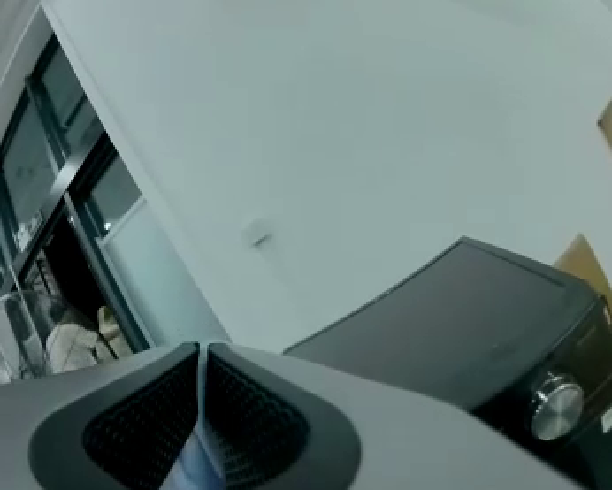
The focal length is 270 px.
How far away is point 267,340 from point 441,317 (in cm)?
82.2

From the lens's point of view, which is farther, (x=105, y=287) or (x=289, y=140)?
(x=105, y=287)

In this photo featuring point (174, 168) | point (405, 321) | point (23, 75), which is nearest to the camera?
point (405, 321)

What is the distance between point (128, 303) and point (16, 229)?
2.429m

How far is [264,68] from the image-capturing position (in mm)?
966

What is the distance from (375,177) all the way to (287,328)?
669mm

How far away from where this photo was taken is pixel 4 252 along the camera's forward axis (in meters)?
2.085

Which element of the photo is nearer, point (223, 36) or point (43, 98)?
point (223, 36)

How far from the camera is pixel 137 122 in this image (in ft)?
3.609

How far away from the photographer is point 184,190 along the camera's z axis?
43.35 inches

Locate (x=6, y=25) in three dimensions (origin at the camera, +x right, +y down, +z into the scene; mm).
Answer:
(-2890, -2358, 1007)

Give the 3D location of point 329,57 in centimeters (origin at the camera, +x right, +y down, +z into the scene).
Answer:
(13.7, -70.8, 92.4)

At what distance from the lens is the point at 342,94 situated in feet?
3.085

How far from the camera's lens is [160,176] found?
1117 millimetres

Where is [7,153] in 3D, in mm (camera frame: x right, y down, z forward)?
(-3881, -1210, 1935)

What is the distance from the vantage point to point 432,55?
86.6 centimetres

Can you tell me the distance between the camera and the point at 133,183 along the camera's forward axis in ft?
5.223

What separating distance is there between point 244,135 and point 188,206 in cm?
41.1

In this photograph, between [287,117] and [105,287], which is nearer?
[287,117]

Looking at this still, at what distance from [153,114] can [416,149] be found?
1.192 meters

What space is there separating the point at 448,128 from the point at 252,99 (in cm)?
74.7

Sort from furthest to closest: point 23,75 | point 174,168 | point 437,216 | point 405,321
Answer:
point 23,75
point 174,168
point 437,216
point 405,321

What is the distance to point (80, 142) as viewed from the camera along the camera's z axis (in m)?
1.428
